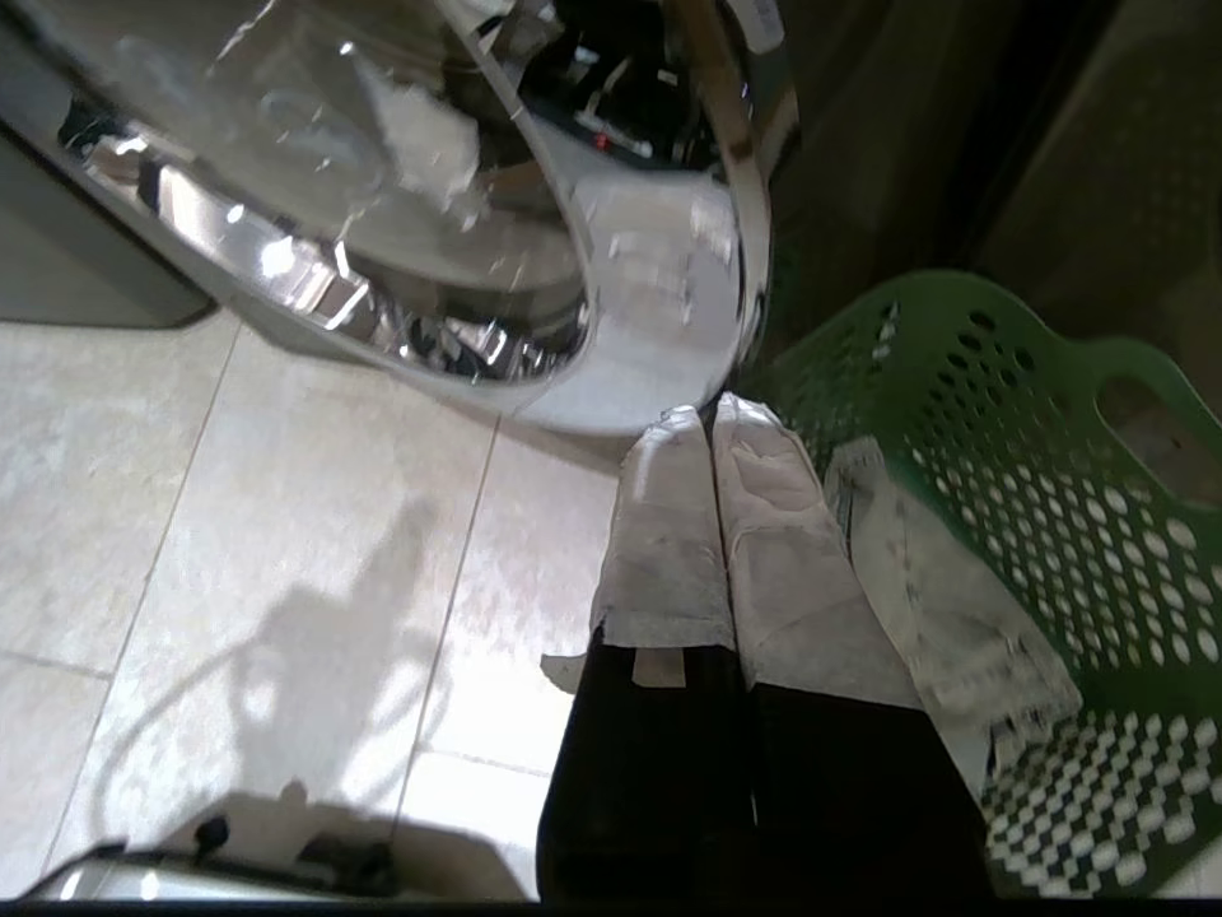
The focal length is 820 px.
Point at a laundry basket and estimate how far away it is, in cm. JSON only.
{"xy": [934, 371], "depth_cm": 68.3}
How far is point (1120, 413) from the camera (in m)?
0.553
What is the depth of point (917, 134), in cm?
47.2
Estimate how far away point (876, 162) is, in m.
0.495
